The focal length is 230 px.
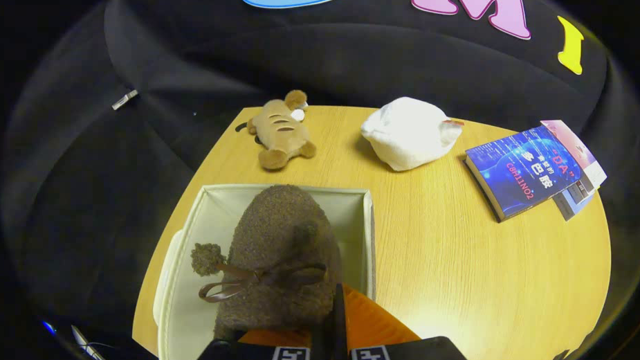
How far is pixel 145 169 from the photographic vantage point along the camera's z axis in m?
0.65

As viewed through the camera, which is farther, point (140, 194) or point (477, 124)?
point (140, 194)

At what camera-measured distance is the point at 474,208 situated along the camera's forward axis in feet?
1.13

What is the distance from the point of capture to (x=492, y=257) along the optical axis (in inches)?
10.87

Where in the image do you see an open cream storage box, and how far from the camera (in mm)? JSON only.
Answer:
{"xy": [359, 198], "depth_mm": 217}

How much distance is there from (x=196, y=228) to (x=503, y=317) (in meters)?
0.47

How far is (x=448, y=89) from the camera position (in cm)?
50.6

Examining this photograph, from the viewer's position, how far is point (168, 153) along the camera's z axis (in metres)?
0.74

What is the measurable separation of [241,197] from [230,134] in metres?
0.42

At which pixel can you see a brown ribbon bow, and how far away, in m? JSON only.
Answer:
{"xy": [260, 277], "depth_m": 0.114}

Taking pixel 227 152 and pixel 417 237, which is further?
pixel 227 152

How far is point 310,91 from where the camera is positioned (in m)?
0.62

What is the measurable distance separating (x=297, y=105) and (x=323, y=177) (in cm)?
24.5

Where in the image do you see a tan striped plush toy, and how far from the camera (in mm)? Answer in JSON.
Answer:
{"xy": [279, 131], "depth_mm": 468}

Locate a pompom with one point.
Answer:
(206,259)

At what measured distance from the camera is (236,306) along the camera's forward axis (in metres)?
0.10

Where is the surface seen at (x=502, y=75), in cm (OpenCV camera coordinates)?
(49.0, -35.0, 40.3)

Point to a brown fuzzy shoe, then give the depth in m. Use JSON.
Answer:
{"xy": [279, 249], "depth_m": 0.132}

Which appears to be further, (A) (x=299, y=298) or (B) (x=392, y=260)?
(B) (x=392, y=260)

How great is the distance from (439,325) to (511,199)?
0.896ft

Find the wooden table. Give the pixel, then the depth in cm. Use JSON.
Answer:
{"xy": [492, 271], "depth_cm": 26.2}

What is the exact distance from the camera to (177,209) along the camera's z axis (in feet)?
1.42

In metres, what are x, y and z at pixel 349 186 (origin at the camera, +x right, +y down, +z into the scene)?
(0.054, 0.014, 0.422)
